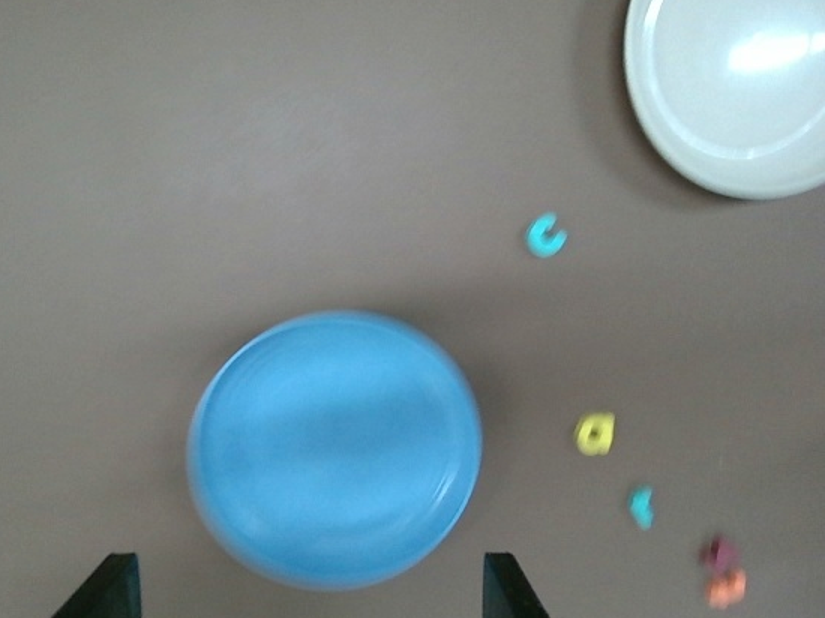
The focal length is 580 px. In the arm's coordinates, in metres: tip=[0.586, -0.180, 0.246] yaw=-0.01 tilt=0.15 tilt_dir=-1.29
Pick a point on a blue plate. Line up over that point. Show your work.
Blue plate: at (336, 435)
Spot straight below the gripper: (318, 355)
Error right in the image ≈ 0.011 m
Error up in the image ≈ -0.060 m
Image right, in the arm's axes = (cos(yaw), sin(yaw)) = (cos(-0.01), sin(-0.01)) = (1.000, -0.010)
Image up, in the arm's axes = (-sin(yaw), cos(yaw)) = (0.010, 1.000)
Move = error right × image right + error up × image up = 0.011 × (1.000, -0.010) + (-0.060) × (0.010, 1.000) = (0.010, -0.060) m
Target = tip + move = (0.586, -0.180) + (0.010, -0.060) = (0.596, -0.240) m
Length of the move = √(0.010² + (-0.060)²) = 0.061 m
Lined up before moving (within 0.02 m)? 0.061 ≥ 0.02, so no
